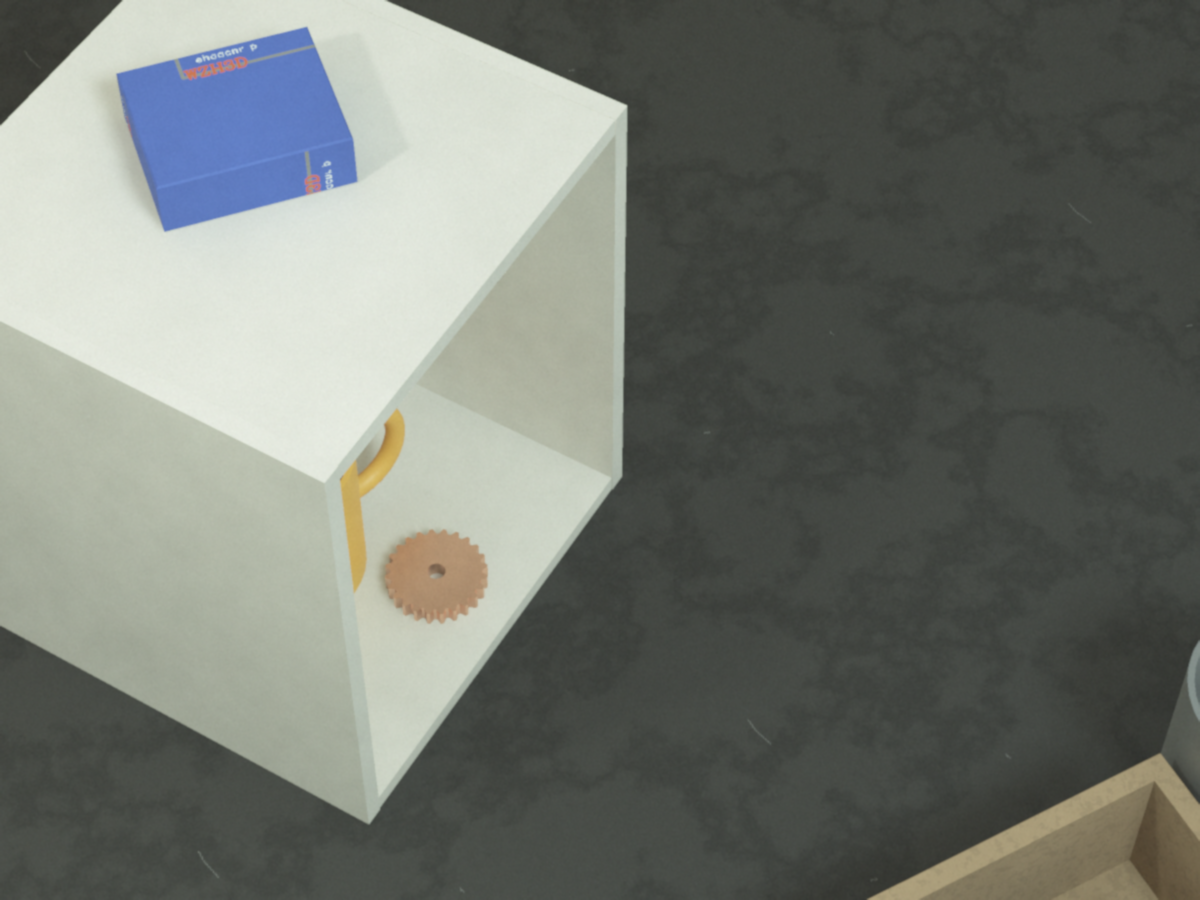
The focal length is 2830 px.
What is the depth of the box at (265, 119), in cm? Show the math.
True size ≈ 8.5 cm
Edges: (137, 153), (337, 101)
Apparent size = √((337 − 137)² + (153 − 101)²) = 207 px
Distance from the camera = focal length × true size / apparent size = 2830 × 8.5 / 207 = 116.2 cm
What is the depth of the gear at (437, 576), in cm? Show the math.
True size ≈ 4.9 cm
Edges: (385, 576), (487, 576)
Apparent size = 487 − 385 = 102 px
Distance from the camera = focal length × true size / apparent size = 2830 × 4.9 / 102 = 136.0 cm
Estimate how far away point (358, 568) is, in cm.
136.1
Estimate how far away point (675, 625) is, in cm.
136.9
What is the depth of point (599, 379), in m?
1.35
